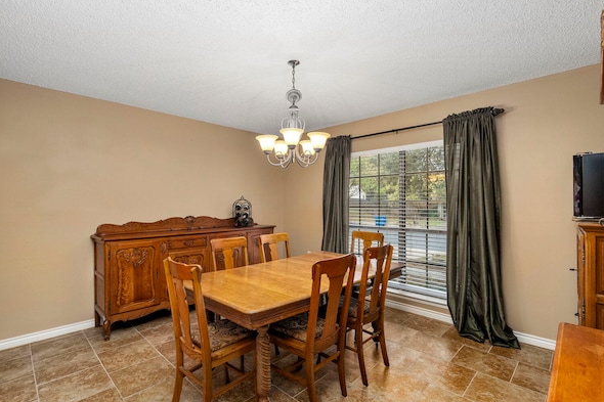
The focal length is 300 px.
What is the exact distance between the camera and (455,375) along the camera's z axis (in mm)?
2412

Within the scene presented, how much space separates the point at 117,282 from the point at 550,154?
4382 millimetres

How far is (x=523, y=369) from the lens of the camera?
2515 millimetres

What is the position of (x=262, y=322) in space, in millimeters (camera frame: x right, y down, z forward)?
(-233, 711, 1750)

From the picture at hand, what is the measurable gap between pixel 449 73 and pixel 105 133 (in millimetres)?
3668

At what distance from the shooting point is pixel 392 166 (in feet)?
13.4

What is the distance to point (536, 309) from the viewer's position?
2.94 metres

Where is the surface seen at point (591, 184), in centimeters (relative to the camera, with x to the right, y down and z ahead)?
(211, -12, 228)

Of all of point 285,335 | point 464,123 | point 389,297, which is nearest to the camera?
point 285,335

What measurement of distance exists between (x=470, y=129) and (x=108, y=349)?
4.20 meters

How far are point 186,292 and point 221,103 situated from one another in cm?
226

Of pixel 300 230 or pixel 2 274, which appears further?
pixel 300 230

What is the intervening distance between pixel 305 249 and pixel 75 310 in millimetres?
3071

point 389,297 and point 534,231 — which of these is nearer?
point 534,231

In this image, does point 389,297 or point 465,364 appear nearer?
point 465,364

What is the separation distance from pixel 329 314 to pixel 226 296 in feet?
2.25

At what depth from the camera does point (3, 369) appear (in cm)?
241

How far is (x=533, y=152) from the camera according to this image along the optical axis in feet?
9.72

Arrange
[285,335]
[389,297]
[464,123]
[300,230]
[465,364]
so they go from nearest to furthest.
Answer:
[285,335], [465,364], [464,123], [389,297], [300,230]

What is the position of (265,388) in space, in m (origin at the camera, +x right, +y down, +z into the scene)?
(-0.23, 1.18, 1.89)

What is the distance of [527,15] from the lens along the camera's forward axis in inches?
77.7

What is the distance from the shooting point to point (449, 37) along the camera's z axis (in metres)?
2.22

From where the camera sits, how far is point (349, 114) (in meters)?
4.02
